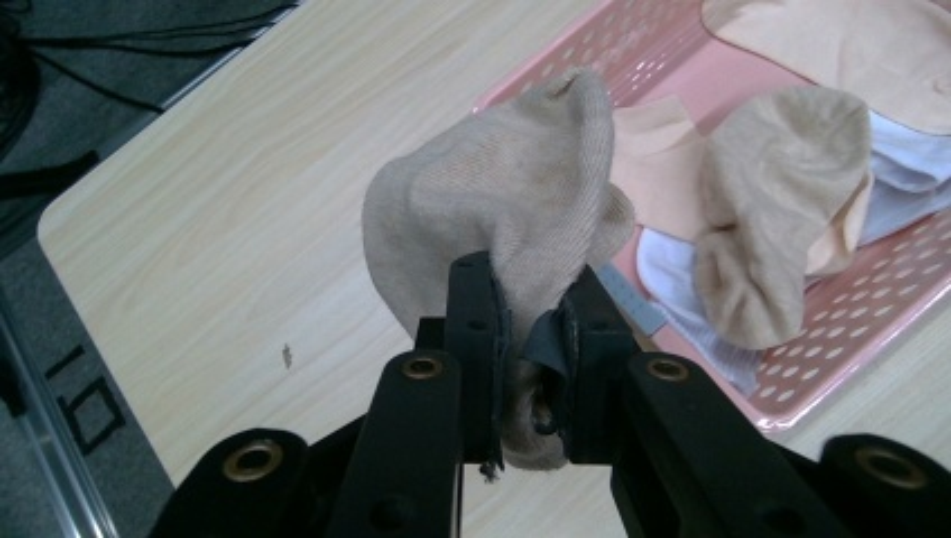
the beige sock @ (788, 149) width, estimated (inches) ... 2.7
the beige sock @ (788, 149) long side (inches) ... 5.8
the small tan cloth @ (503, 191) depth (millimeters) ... 126
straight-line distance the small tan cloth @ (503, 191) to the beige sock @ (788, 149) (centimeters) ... 23.8
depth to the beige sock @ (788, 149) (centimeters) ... 28.1
